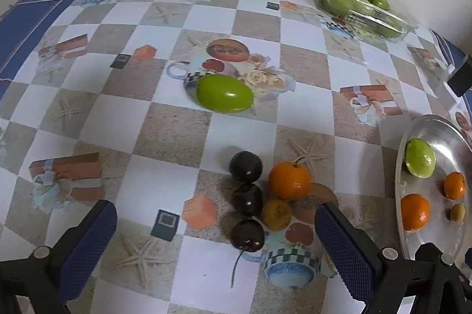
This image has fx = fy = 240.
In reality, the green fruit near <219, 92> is 0.036 metres wide.
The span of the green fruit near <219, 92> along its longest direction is 0.056 metres.
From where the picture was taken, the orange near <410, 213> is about 0.164 metres away.
